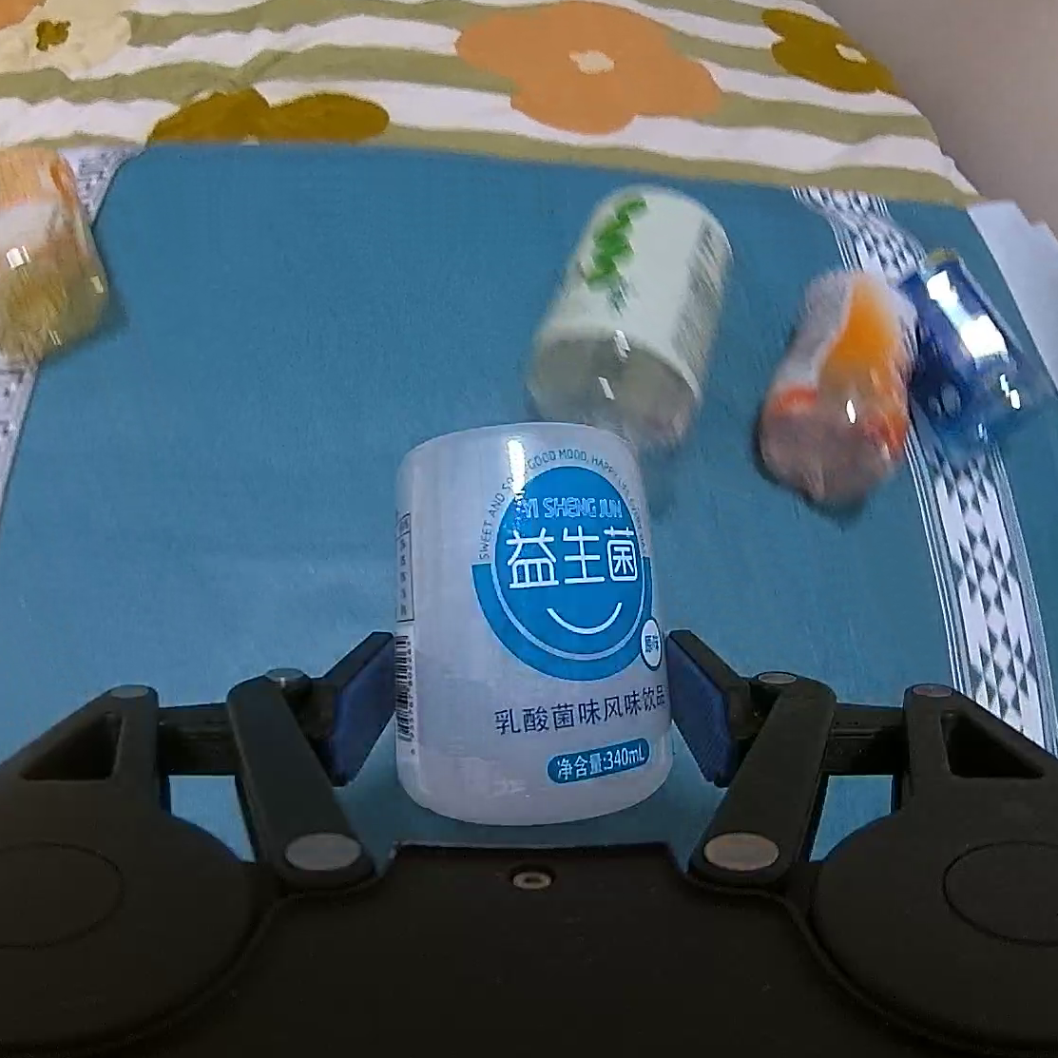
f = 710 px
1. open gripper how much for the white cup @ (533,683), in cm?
A gripper closing on the white cup @ (533,683) needs an opening of about 4.8 centimeters.
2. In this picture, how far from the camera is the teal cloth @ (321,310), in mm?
Relative to the camera, the teal cloth @ (321,310) sits at a depth of 281 millimeters.
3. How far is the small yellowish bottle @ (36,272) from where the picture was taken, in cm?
From the lens, the small yellowish bottle @ (36,272) is about 21.6 centimeters away.
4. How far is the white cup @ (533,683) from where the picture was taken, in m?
The depth of the white cup @ (533,683) is 0.120 meters.
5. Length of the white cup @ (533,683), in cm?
Along its longest axis, the white cup @ (533,683) measures 7.3 centimeters.
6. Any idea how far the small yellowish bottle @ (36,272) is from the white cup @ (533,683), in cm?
The real-world distance between the small yellowish bottle @ (36,272) and the white cup @ (533,683) is approximately 24.5 centimeters.
